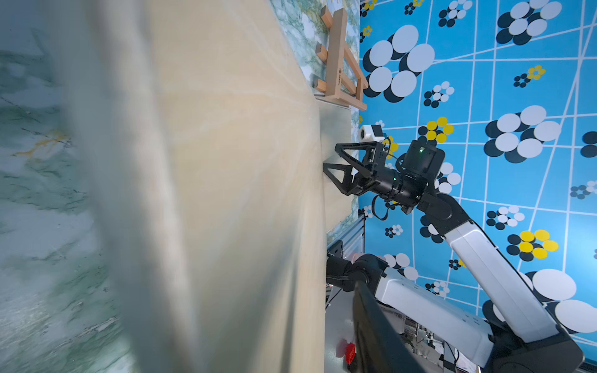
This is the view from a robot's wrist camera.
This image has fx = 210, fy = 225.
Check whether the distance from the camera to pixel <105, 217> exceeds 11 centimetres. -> yes
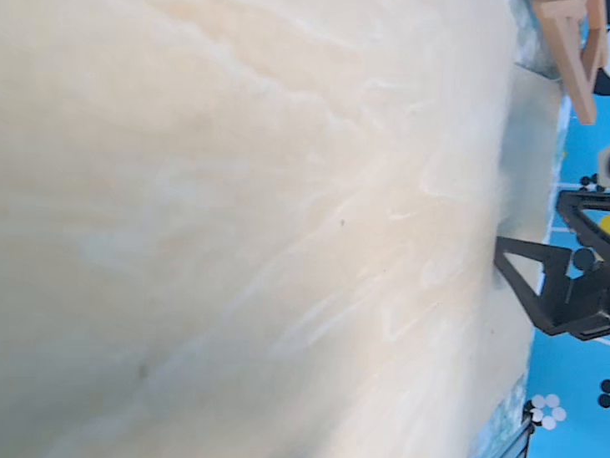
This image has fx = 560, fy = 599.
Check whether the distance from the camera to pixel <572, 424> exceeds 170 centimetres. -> no
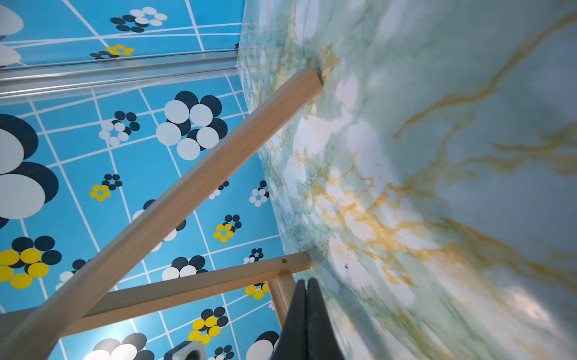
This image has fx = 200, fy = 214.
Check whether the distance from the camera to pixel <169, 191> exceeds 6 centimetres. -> yes
